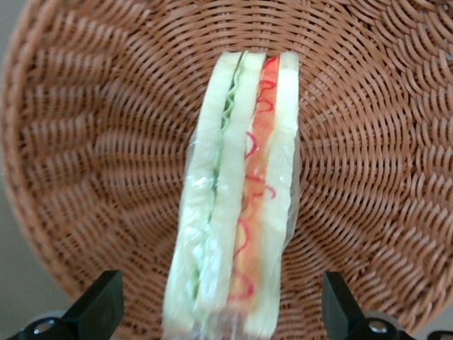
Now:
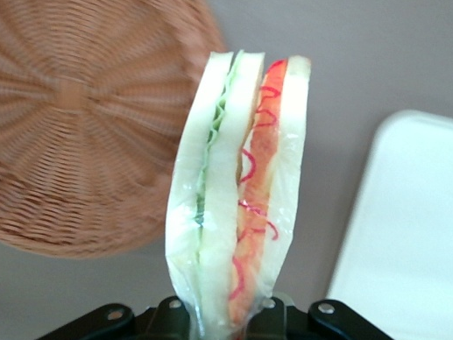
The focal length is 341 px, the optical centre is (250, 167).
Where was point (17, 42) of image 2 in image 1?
[206, 67]
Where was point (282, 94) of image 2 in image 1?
moved
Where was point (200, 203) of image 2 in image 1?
moved
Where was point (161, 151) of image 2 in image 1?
[326, 259]
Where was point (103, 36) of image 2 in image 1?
[323, 101]
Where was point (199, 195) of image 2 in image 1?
moved
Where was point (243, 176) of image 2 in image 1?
moved
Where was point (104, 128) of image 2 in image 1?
hidden
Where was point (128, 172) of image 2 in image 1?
hidden
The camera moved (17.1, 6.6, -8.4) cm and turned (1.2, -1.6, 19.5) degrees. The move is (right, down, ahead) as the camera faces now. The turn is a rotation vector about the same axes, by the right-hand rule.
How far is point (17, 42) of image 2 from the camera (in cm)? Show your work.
Same point in image 1: (206, 67)
Lens distortion: small
Without the rotation = (206, 67) rotated by (-1.2, 1.6, -19.5) degrees = (186, 94)
Disparity in x = 186 - 17 = 169 px
Pixels from centre = 186 - 250 = -64 px
Depth = (focal length * move right - pixels from centre * move ahead) / disparity = (341 * 17.1 - (-64) * (-8.4)) / 169 = (5831.1 - 537.6) / 169 = 5293.5 / 169 = 31.3 cm
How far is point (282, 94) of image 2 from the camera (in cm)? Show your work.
Same point in image 1: it moved, so can't triangulate
Depth ≈ 13.5 cm
